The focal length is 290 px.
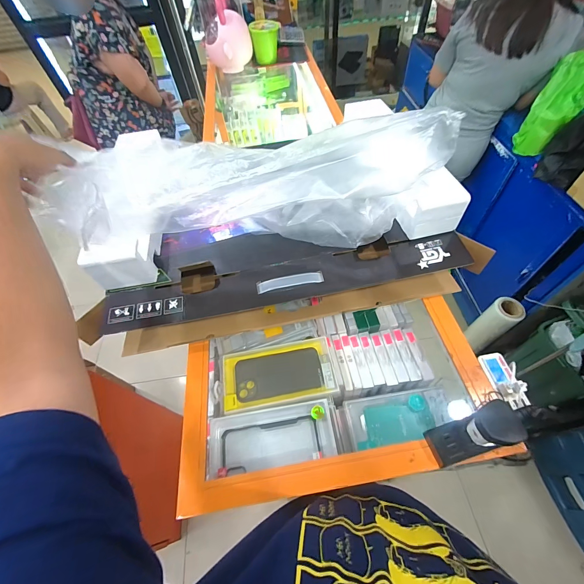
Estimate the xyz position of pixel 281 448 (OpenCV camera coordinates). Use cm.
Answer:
(-1.5, 23.6, 43.5)

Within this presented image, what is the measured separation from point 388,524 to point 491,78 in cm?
147.1

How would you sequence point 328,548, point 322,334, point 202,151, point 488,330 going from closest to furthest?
point 328,548 < point 202,151 < point 322,334 < point 488,330

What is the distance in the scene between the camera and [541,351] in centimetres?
117.0

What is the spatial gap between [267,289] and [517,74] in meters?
1.336

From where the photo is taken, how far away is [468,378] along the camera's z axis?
1.414ft

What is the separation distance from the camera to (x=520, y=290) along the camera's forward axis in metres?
1.263

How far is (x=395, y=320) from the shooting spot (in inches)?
22.98

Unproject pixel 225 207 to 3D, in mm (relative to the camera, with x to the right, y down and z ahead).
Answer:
(-95, -122, 417)

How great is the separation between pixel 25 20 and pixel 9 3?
0.314 ft

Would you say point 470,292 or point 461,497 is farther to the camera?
point 470,292

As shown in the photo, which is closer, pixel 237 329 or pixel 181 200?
pixel 181 200

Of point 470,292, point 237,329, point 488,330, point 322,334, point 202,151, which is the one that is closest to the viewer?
point 202,151

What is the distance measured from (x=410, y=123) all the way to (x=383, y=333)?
14.49 inches

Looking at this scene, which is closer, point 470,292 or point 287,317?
point 287,317

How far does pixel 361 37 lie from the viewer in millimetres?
2092

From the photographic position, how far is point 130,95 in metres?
1.452

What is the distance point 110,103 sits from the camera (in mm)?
1458

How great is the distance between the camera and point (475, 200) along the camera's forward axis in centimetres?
147.2

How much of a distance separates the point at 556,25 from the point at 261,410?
152.9 centimetres

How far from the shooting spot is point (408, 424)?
503 mm

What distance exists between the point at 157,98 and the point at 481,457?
188.1 cm

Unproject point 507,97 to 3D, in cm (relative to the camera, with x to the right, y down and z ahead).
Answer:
(85.6, -77.0, 112.7)
